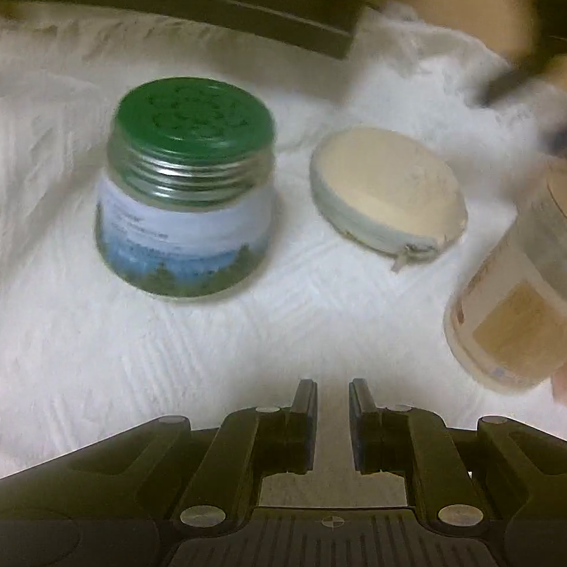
After turning the image a quarter turn clockwise, would the green-lidded jar at (187, 189) sit above or below the round cream pouch at (388, 199)?
=> above
If the camera image is displayed rotated a half-turn, which side, left or right, would the green-lidded jar at (187, 189) be on relative to the round cream pouch at (388, 199)?
=> right
